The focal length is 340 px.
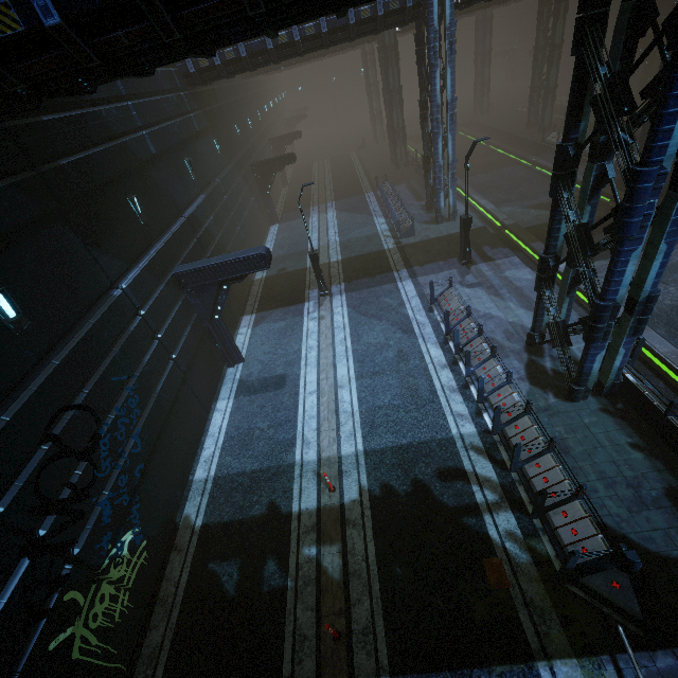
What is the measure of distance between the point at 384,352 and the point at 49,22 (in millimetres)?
12007

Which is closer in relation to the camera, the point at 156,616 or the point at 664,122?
the point at 664,122

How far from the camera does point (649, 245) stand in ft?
24.3

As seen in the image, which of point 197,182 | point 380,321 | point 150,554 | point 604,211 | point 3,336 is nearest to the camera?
point 3,336

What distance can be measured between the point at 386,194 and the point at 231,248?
48.6 feet

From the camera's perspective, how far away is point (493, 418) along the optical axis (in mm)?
9703

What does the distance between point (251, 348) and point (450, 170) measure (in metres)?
15.4

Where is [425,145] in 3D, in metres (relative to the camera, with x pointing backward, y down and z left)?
(-21.47, -12.24, -5.47)

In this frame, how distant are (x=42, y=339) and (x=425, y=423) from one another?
1023cm

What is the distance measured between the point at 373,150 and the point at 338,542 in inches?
1771

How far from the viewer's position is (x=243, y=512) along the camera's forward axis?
32.9 ft

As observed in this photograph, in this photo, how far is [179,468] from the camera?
10.9m

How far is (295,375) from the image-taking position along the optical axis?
14070 millimetres

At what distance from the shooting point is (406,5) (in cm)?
1559

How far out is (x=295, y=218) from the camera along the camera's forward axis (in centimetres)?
2945

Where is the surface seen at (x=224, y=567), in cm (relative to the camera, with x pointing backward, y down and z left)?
(-897, 604, 304)

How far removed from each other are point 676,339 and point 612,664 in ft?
37.6

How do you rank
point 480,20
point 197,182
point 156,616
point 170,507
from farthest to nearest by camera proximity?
point 480,20 > point 197,182 > point 170,507 > point 156,616

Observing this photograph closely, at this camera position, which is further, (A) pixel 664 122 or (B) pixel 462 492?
(B) pixel 462 492

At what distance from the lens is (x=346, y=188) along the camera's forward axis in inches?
1300

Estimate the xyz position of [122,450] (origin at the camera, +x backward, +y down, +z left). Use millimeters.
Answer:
(-8703, 2869, 5562)

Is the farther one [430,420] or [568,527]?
[430,420]

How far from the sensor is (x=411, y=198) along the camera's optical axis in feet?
88.0
